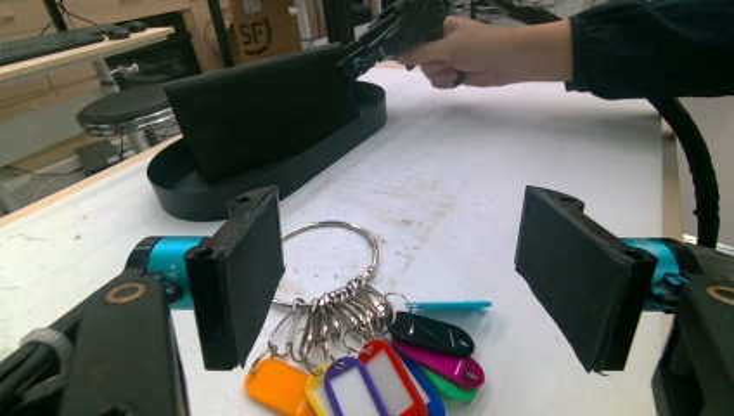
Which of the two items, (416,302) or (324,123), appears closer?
(416,302)

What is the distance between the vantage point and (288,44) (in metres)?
2.59

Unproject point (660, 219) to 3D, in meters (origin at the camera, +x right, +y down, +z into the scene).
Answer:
(0.209, 0.008, 0.265)

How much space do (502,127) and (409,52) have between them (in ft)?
0.43

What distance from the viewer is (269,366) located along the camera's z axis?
19.6 centimetres

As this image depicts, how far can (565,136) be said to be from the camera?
1.247ft

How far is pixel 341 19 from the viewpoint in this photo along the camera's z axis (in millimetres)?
1393

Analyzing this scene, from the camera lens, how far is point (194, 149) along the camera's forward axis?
0.38 m

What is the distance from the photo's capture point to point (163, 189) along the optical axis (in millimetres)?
315

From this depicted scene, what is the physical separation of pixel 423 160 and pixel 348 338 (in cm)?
21.5

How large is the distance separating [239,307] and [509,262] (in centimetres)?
20.7

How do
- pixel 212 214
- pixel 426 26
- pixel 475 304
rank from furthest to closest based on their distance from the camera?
pixel 426 26 > pixel 212 214 > pixel 475 304

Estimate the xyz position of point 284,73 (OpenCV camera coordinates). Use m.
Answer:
(-0.093, -0.151, 0.421)

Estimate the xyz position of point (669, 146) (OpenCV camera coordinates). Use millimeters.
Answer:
(280, -57, 345)

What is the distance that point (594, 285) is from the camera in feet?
0.25

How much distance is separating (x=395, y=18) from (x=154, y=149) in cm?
36.4

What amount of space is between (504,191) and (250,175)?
0.25 metres

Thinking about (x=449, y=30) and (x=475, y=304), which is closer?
(x=475, y=304)

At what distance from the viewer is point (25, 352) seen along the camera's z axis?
60 millimetres

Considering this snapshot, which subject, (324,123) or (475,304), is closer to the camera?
(475,304)

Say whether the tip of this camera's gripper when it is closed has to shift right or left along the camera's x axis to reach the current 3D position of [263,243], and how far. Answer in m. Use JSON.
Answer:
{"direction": "left", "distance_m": 0.035}

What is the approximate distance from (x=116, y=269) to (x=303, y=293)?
15.5 cm

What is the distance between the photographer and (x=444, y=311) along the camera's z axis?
21.7 cm

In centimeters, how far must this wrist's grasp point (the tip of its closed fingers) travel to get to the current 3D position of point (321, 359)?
11.7

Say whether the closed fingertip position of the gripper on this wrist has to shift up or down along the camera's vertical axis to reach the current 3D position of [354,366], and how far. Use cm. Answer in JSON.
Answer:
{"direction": "down", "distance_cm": 7.0}

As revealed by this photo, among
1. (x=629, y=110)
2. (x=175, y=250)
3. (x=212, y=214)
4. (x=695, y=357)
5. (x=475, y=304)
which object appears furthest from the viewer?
(x=629, y=110)

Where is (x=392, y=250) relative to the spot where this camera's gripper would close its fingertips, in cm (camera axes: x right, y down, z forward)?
(0.8, 2.3, 15.4)
